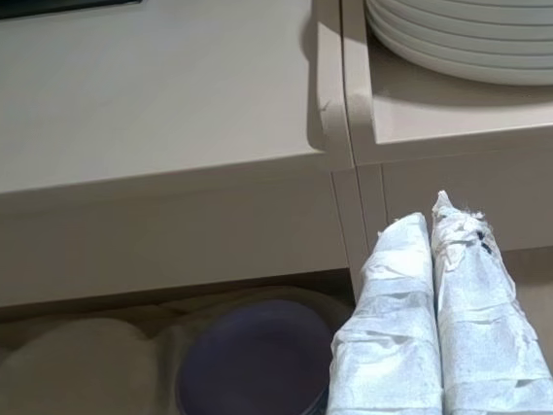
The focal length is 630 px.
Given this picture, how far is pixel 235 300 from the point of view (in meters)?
0.86

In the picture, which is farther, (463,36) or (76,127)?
(76,127)

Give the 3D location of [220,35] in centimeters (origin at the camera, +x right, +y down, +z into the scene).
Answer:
(-4.1, -13.2, 51.0)

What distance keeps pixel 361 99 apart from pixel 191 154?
0.344ft

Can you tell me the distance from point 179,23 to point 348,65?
0.691ft

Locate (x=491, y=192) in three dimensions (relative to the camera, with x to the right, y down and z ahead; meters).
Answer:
(0.132, -0.009, 0.371)

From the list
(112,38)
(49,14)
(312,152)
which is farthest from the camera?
(49,14)

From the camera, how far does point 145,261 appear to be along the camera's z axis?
1.421 ft

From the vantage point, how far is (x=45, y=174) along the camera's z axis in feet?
1.31

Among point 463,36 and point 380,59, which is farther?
point 380,59

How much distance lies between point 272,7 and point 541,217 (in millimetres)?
283

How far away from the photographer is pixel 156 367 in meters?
0.80

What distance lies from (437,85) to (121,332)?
606 millimetres

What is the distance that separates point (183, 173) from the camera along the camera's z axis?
37.4cm

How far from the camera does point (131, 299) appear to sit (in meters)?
0.91

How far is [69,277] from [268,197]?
6.09 inches

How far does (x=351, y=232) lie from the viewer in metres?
0.40

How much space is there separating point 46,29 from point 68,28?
0.02m

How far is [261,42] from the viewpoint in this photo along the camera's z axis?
48.7cm

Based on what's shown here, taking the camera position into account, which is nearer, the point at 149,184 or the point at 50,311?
the point at 149,184

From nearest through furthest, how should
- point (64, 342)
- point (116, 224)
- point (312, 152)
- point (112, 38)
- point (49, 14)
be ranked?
1. point (312, 152)
2. point (116, 224)
3. point (112, 38)
4. point (49, 14)
5. point (64, 342)

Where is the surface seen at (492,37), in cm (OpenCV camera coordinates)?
(12.3, -9.7, 35.1)

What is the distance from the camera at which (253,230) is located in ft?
1.35
